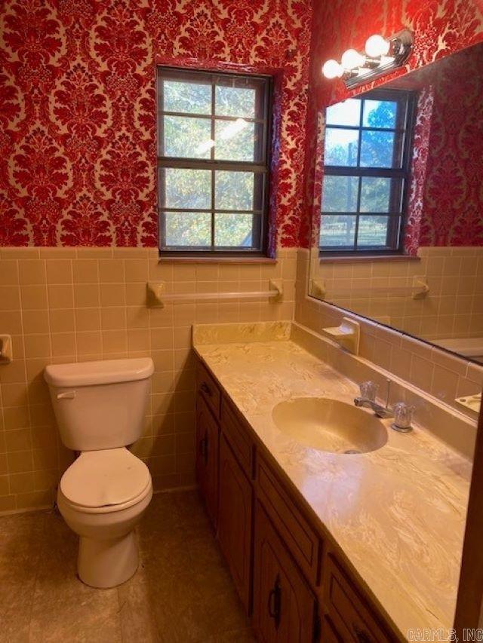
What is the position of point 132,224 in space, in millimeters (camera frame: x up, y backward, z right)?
(469, -2270, -525)

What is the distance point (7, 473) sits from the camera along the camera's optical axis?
2367 millimetres

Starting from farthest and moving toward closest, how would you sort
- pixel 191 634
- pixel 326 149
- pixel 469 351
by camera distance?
pixel 326 149, pixel 191 634, pixel 469 351

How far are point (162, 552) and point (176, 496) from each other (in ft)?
1.43

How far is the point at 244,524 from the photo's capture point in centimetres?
168

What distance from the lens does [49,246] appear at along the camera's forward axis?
2182mm

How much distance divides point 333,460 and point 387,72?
137 cm

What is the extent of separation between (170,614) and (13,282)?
1.56 metres

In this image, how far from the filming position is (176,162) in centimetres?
239

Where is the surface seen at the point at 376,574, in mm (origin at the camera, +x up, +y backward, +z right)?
(-474, -885, 254)

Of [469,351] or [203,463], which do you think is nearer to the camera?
[469,351]

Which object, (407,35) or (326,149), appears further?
(326,149)

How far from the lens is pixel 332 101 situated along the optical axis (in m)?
2.13

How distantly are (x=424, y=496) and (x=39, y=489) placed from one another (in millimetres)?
2012

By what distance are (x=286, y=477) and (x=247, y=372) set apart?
84cm

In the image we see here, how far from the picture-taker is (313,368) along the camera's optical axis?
214cm

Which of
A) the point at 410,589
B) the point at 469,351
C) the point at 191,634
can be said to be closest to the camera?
the point at 410,589

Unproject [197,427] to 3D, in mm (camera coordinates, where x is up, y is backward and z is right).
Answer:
(-566, -2510, -235)

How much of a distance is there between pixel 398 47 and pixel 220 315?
1.42m

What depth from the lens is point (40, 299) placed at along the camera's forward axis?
2.22 meters

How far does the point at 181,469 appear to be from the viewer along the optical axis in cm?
263

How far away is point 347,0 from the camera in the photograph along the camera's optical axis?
1955 millimetres

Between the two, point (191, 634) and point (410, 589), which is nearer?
point (410, 589)
